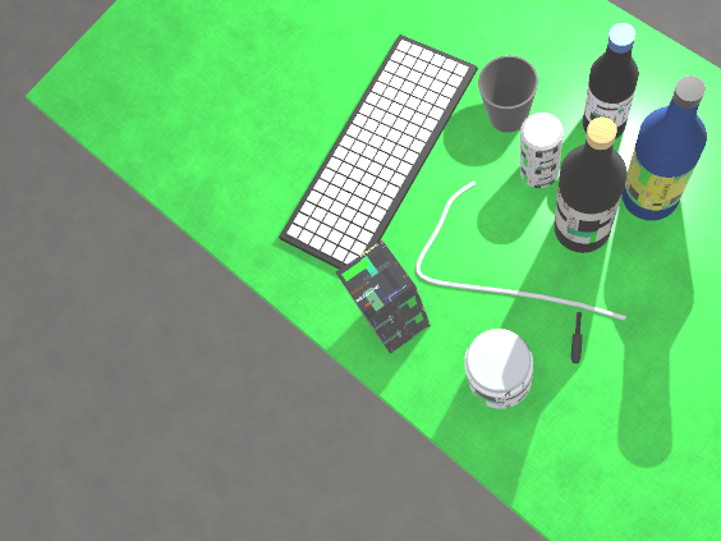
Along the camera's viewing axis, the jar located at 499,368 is 1.09 metres out.
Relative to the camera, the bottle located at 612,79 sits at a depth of 1.13 metres.
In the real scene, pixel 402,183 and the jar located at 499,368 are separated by 0.33 metres, point to point.
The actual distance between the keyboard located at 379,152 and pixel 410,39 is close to 0.19 metres.
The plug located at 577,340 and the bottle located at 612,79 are 0.33 metres apart.
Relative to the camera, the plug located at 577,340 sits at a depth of 1.19 metres.
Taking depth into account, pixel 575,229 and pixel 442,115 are 0.28 metres apart.
